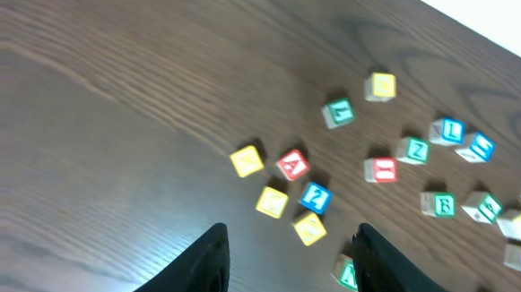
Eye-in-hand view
1. The gripper tips — how far from the block at (308, 225)? Reply in plain English.
The gap is 27.1 cm.
2. How far does the hand need to go straight ahead to be even with the yellow cube at (273, 199)? Reply in plain English.
Close to 21.4 cm.
3. do i go right to grab the yellow cube at (273, 199)?
no
